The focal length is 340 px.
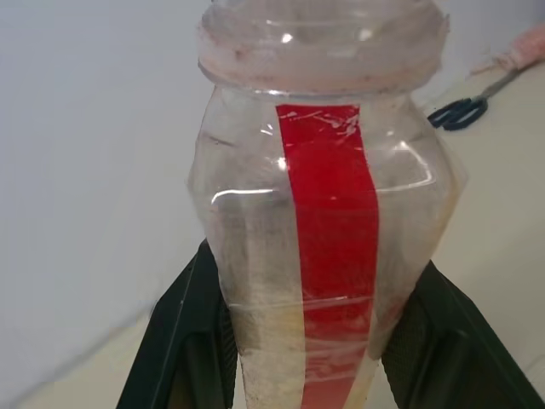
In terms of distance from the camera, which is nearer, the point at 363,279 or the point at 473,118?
the point at 363,279

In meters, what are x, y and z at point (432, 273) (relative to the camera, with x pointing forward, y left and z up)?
(0.070, -0.033, -0.014)

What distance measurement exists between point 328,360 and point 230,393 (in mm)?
23

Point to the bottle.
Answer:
(324, 214)

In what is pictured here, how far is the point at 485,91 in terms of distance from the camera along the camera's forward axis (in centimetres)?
59.4

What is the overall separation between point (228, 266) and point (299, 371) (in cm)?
3.1

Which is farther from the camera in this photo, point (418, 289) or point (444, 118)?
point (444, 118)

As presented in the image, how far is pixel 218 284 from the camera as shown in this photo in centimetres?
6.6

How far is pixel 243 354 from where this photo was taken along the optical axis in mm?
75

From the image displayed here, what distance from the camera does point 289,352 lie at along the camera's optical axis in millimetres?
70

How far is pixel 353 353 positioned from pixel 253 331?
2.2 centimetres

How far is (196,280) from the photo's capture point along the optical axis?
67 mm

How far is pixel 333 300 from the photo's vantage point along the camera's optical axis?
0.062m

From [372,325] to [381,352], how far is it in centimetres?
1.2

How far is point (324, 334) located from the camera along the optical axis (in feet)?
0.218

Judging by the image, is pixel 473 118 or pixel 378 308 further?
pixel 473 118

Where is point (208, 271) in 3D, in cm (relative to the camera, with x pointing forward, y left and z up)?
(6.9, 1.4, -1.4)

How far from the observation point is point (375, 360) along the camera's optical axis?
75 mm
